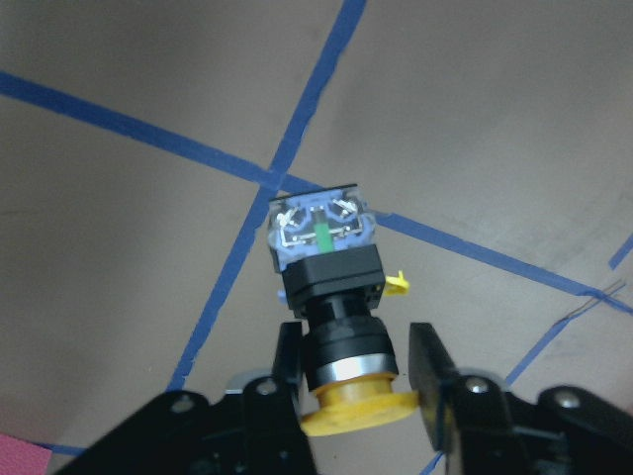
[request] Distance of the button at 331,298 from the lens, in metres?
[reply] 0.150 m
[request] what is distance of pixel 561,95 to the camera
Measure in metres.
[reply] 0.251 m
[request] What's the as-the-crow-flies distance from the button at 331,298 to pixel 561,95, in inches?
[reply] 7.4 in
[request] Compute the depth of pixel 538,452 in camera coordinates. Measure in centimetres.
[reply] 9.8 cm
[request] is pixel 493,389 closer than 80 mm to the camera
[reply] No
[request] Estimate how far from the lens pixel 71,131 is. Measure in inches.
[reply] 8.3 in
